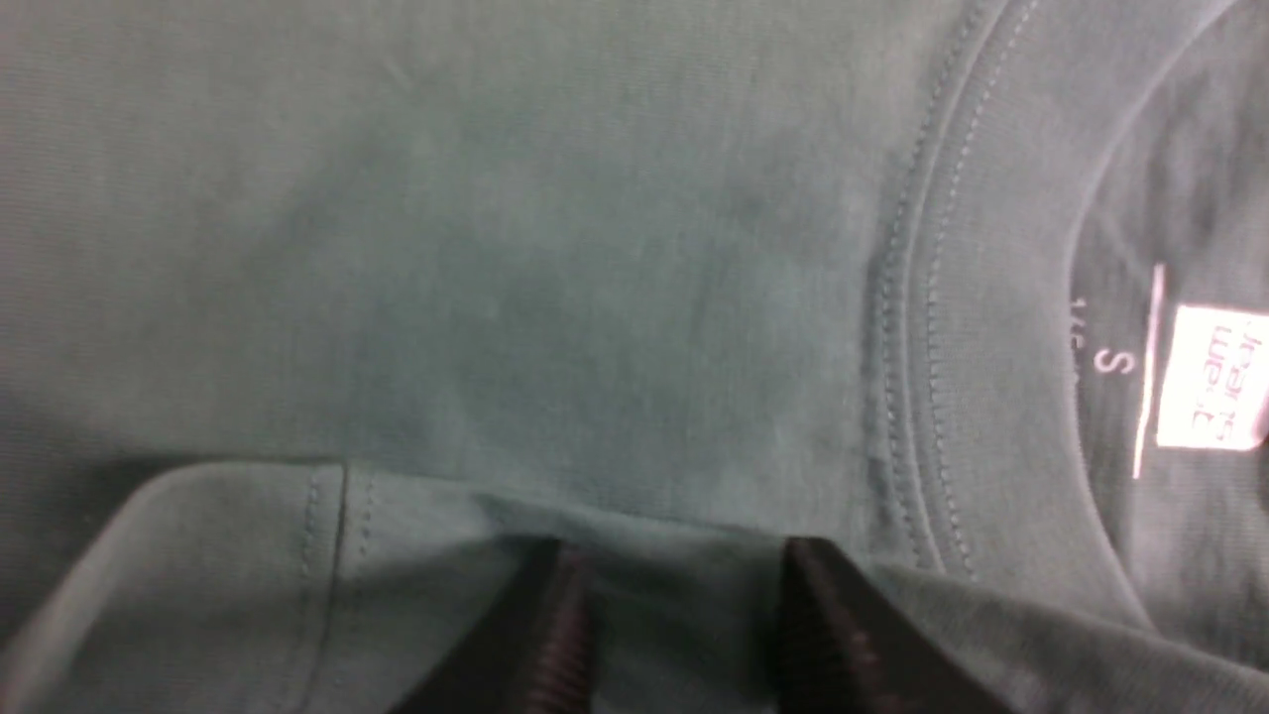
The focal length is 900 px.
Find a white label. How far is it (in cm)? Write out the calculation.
Position in the image: (1210, 377)
Endpoints: (1210, 449), (1220, 308)
Apparent size = √((1220 − 1210)² + (449 − 308)²) = 141 px
Actual size ≈ 2.0 cm
Distance = focal length × actual size / apparent size = 900 × 2.0 / 141 = 12.8 cm
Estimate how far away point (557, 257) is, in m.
0.125
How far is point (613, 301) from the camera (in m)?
0.125
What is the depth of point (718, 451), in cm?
12.5
